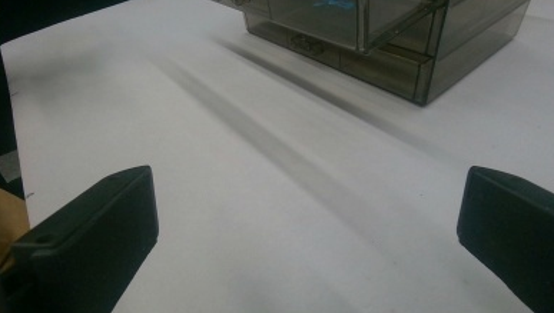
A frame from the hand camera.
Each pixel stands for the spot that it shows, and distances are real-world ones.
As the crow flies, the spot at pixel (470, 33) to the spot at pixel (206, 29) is 11.7 inches.
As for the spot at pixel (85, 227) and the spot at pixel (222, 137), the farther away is the spot at pixel (222, 137).
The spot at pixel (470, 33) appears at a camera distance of 8.3 inches.
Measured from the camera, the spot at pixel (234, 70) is 12.0 inches away.
